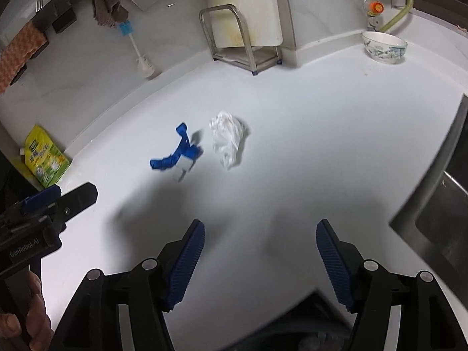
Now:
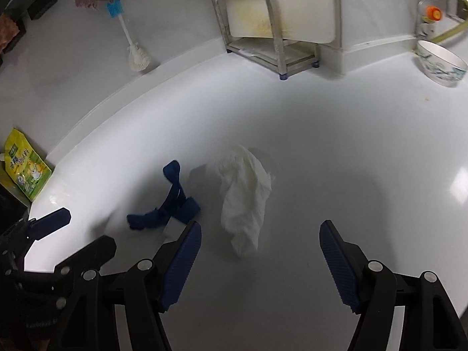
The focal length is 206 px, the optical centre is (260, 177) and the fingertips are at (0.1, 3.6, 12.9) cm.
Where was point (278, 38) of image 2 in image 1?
[248, 45]
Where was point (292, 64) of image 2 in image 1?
[261, 63]
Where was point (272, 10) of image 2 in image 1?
[241, 25]
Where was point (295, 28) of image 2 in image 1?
[258, 38]
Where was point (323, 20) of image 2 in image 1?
[274, 30]
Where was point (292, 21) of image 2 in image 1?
[256, 33]
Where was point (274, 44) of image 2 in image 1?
[246, 50]
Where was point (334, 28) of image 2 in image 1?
[282, 34]
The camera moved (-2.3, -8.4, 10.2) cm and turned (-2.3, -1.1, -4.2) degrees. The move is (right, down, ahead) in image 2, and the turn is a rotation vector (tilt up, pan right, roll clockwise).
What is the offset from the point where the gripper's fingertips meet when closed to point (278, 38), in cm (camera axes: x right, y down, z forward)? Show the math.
Match in image 1: (248, 45)
Lens distortion: too large to triangulate
Depth ≈ 23.5 cm
Right of the camera ≈ 2.5 cm
Down from the camera ≈ -19.1 cm
Offset = (right, down, depth) - fingertips = (2.5, -19.1, 23.5) - (0.1, 3.6, 12.9) = (2.4, -22.7, 10.6) cm
Between the fingers? no
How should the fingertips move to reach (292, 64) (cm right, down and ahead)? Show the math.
Match in image 1: (261, 63)
Lens distortion: too large to triangulate
Depth ≈ 28.3 cm
Right of the camera ≈ 5.0 cm
Down from the camera ≈ -17.6 cm
Offset = (right, down, depth) - fingertips = (5.0, -17.6, 28.3) - (0.1, 3.6, 12.9) = (4.9, -21.2, 15.4) cm
Between the fingers? no
